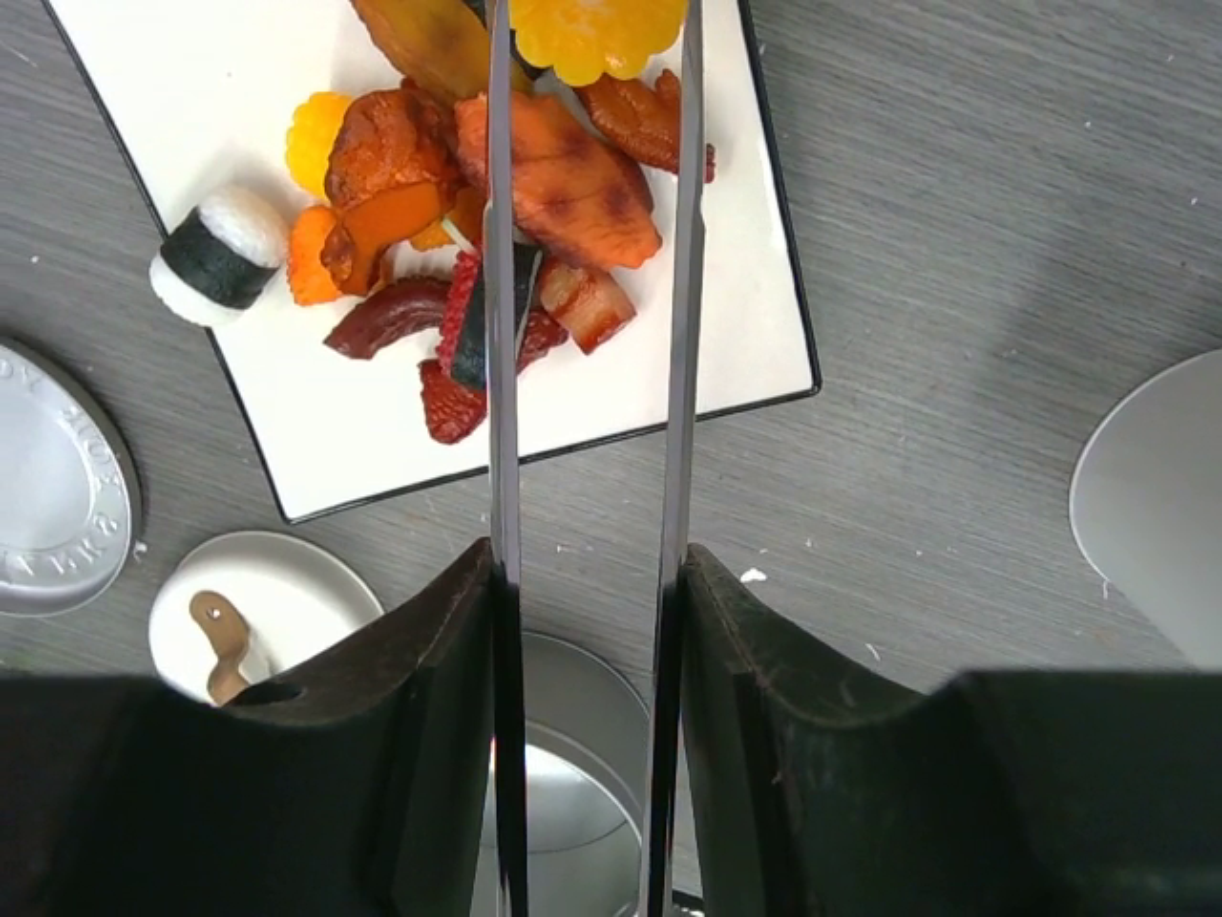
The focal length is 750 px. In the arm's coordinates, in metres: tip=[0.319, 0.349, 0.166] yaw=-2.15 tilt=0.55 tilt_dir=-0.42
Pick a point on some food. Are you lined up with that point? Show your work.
Food: at (583, 199)
Spot straight below the gripper: (630, 395)
Gap right in the picture ~ -0.014 m
Gap up in the picture ~ 0.069 m
Picture right, in the arm's axes = (cos(yaw), sin(yaw)) = (cos(-2.15), sin(-2.15)) = (-0.547, -0.837)
Picture up, in the arm's axes = (-sin(yaw), cos(yaw)) = (0.837, -0.547)
Move = gap right * picture right + gap up * picture up = -0.014 * (-0.547, -0.837) + 0.069 * (0.837, -0.547) = (0.065, -0.026) m
Goal = tip + move = (0.319, 0.349) + (0.065, -0.026) = (0.384, 0.323) m
Distance to move = sqrt(0.065**2 + (-0.026)**2) = 0.070 m
Lined up (within 0.02 m)? 0.070 >= 0.02, so no
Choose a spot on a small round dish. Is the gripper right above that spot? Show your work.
Small round dish: at (69, 488)
Spot straight below the gripper: (630, 395)
Gap right in the picture ~ -0.252 m
Gap up in the picture ~ -0.051 m
Picture right, in the arm's axes = (cos(yaw), sin(yaw)) = (cos(-2.15), sin(-2.15)) = (-0.547, -0.837)
Picture up, in the arm's axes = (-sin(yaw), cos(yaw)) = (0.837, -0.547)
Move = gap right * picture right + gap up * picture up = -0.252 * (-0.547, -0.837) + (-0.051) * (0.837, -0.547) = (0.095, 0.239) m
Goal = tip + move = (0.319, 0.349) + (0.095, 0.239) = (0.414, 0.588) m
Distance to move = sqrt(0.095**2 + 0.239**2) = 0.257 m
Lined up (within 0.02 m)? 0.257 >= 0.02, so no
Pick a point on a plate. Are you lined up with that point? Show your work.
Plate: at (201, 85)
Spot straight below the gripper: (630, 395)
Gap right in the picture ~ -0.146 m
Gap up in the picture ~ 0.106 m
Picture right, in the arm's axes = (cos(yaw), sin(yaw)) = (cos(-2.15), sin(-2.15)) = (-0.547, -0.837)
Picture up, in the arm's axes = (-sin(yaw), cos(yaw)) = (0.837, -0.547)
Move = gap right * picture right + gap up * picture up = -0.146 * (-0.547, -0.837) + 0.106 * (0.837, -0.547) = (0.169, 0.064) m
Goal = tip + move = (0.319, 0.349) + (0.169, 0.064) = (0.488, 0.413) m
Distance to move = sqrt(0.169**2 + 0.064**2) = 0.181 m
Lined up (within 0.02 m)? 0.181 >= 0.02, so no
